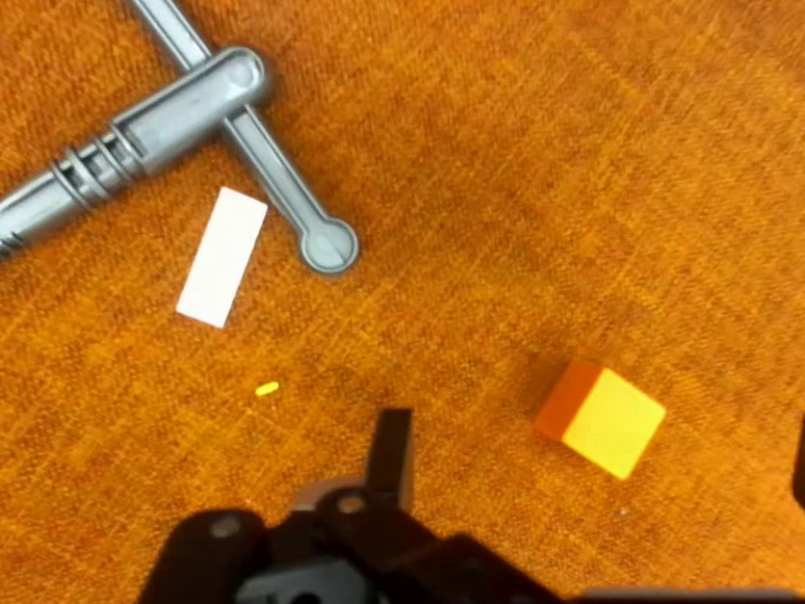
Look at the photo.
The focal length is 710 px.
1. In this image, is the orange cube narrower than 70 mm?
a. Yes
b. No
a
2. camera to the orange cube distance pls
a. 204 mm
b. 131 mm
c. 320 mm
a
